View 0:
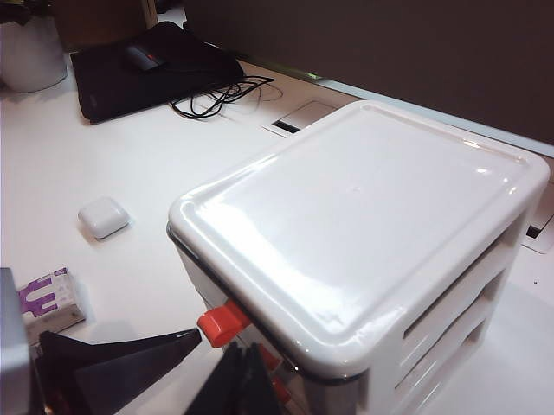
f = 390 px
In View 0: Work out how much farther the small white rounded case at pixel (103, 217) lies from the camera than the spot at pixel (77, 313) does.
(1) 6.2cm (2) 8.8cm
2
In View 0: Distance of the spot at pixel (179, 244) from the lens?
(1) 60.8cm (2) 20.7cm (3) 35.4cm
2
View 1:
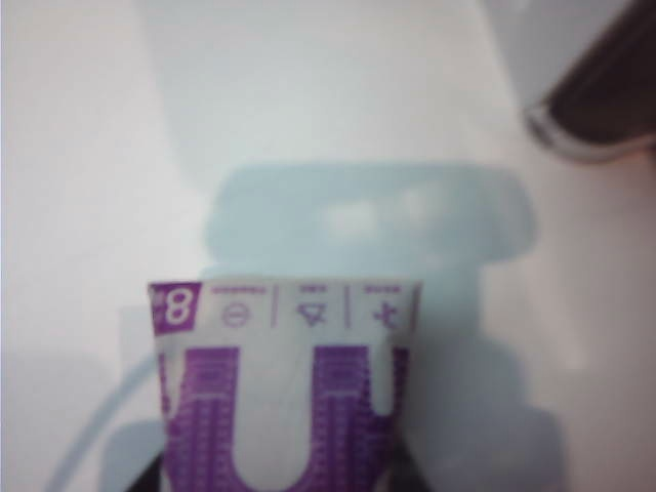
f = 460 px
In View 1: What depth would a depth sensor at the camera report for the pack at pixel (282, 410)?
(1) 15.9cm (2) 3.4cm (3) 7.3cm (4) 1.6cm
3
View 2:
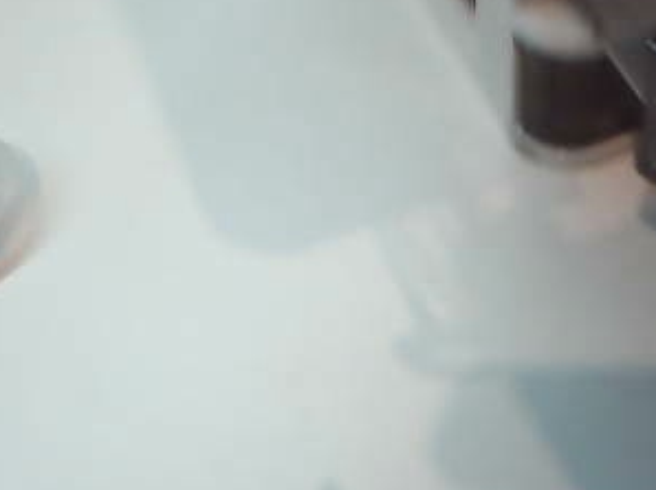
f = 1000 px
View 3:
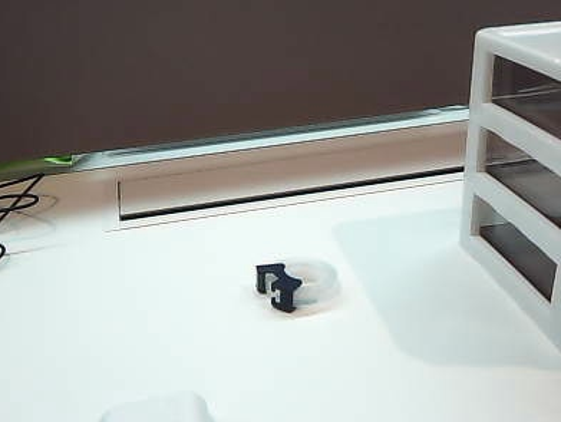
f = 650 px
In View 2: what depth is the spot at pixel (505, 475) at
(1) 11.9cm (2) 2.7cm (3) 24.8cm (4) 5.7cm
3
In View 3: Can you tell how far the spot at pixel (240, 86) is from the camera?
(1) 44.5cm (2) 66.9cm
2
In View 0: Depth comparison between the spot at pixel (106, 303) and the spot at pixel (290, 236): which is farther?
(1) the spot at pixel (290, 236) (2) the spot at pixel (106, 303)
2
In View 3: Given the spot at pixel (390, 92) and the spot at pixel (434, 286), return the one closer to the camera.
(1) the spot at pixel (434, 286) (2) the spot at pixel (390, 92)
1
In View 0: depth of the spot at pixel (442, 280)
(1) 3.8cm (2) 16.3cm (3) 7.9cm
2
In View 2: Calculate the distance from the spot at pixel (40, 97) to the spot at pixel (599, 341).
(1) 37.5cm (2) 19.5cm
2
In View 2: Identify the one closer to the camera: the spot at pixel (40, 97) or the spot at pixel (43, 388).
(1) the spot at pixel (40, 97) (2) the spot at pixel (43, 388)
2
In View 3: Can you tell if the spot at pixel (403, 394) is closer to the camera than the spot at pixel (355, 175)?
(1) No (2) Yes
2
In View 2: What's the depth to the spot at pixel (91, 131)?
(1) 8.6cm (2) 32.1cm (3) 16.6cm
2
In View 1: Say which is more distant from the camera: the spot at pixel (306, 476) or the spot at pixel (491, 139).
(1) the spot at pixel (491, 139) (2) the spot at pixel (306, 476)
1
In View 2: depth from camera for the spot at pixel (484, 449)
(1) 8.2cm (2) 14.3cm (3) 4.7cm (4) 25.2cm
4
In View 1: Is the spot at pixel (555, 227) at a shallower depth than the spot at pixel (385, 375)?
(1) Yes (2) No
2
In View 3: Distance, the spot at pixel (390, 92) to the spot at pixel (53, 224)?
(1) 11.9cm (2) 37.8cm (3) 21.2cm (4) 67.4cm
2
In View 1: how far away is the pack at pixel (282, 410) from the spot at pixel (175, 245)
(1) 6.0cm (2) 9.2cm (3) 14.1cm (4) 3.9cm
1
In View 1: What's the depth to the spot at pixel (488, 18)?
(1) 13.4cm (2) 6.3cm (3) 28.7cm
1
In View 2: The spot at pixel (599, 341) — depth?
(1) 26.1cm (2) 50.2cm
1
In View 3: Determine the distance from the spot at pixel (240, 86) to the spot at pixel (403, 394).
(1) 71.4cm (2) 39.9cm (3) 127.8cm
2
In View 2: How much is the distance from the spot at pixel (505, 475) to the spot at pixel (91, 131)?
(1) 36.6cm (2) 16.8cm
2
